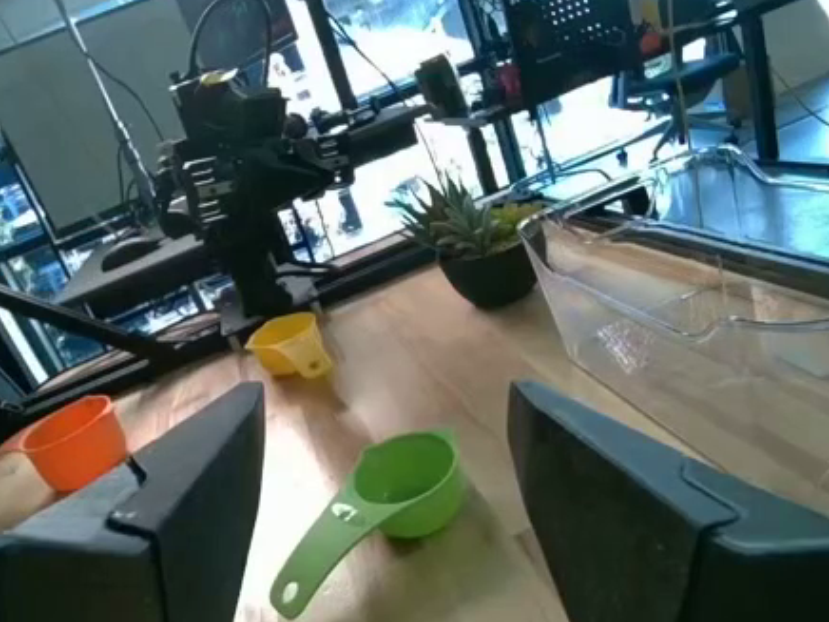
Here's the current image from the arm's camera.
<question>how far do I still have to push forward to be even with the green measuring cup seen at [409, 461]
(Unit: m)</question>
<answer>About 0.231m</answer>
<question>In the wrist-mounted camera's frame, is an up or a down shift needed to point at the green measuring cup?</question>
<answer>Down</answer>
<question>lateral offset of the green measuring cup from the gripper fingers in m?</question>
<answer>Right by 0.036m</answer>
